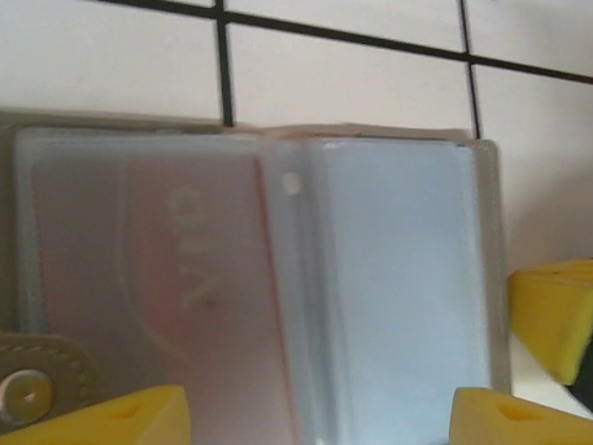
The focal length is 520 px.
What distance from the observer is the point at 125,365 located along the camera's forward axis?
11.4 centimetres

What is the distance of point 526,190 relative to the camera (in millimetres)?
200

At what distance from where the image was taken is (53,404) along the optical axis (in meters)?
0.10

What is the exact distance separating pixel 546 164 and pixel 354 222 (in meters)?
0.11

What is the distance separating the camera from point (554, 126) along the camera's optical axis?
21.3cm

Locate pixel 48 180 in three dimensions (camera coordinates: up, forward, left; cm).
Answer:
(0.9, 11.4, 5.4)

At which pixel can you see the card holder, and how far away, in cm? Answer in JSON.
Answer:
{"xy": [251, 299], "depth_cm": 13.0}

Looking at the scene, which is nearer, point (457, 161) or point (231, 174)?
point (231, 174)

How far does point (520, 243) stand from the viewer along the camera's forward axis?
0.19 m

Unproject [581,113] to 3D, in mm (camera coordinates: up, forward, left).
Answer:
(49, 225, -128)

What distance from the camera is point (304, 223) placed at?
5.50 inches

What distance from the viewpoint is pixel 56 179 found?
11.5 cm

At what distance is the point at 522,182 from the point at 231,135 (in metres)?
0.12

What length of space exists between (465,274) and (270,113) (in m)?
0.08

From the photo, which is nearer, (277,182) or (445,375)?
(277,182)

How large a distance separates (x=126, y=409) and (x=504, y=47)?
0.631 ft

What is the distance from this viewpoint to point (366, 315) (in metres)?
0.15

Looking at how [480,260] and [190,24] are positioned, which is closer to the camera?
[190,24]
